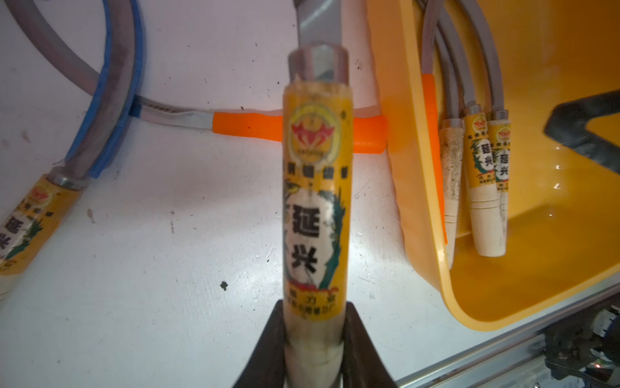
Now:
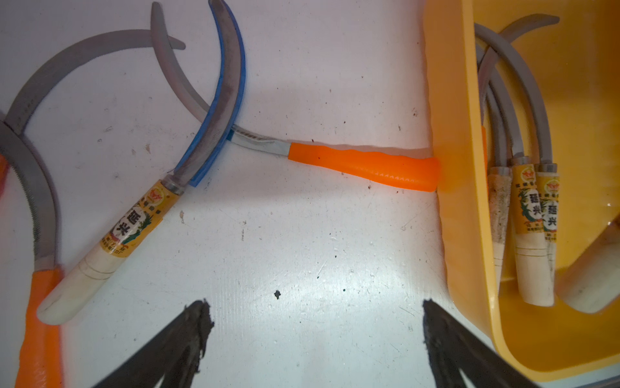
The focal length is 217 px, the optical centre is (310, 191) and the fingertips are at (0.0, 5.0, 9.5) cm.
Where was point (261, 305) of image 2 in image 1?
[207, 299]
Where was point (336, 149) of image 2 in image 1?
[271, 116]
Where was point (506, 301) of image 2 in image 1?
[462, 257]
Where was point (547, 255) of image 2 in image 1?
[499, 206]
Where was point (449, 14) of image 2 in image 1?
out of view
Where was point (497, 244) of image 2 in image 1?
[451, 201]
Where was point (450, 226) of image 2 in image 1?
[402, 188]
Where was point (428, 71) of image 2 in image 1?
[368, 14]
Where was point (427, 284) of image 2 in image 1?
[385, 250]
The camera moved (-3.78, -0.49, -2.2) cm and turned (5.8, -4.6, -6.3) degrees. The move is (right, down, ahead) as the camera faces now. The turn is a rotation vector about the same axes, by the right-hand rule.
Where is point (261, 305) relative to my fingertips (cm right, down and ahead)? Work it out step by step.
Same point in image 1: (207, 299)
Lens distortion: small
With the camera's turn undone = (207, 299) rotated by (-5.8, 4.6, 6.3) degrees = (210, 312)
Parallax in x = 210 - 261 = -51 px
Pixels from centre = 210 - 310 = -100 px
Depth = (focal length * move right - pixels from centre * move ahead) / parallax = (217 * (-3.78) - (-100) * (-2.2)) / (-51) = (-820.26 - 220) / (-51) = -1040.26 / (-51) = 20.4 cm
Right of the camera ≈ -4.6 cm
Down from the camera ≈ 10.1 cm
Offset = (right, down, depth) - fingertips = (-4.6, 10.1, 20.4) - (0.0, 5.0, 9.5) = (-4.6, 5.1, 10.9) cm
If I closed now, would that point be between the fingertips? no
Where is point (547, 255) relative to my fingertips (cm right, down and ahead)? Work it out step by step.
Same point in image 1: (499, 206)
Lens distortion: small
With the camera's turn undone = (499, 206) rotated by (-5.8, 4.6, 6.3) degrees = (531, 254)
Parallax in x = 531 - 547 = -16 px
Pixels from centre = 531 - 310 = 221 px
Depth = (focal length * move right - pixels from centre * move ahead) / parallax = (217 * (-3.78) - 221 * (-2.2)) / (-16) = (-820.26 - (-486.2)) / (-16) = -334.06 / (-16) = 20.9 cm
Right of the camera ≈ 23.0 cm
Down from the camera ≈ 5.9 cm
Offset = (right, down, depth) - fingertips = (23.0, 5.9, 20.9) - (0.0, 5.0, 9.5) = (23.0, 0.9, 11.4) cm
If I closed now, would that point be between the fingertips? no
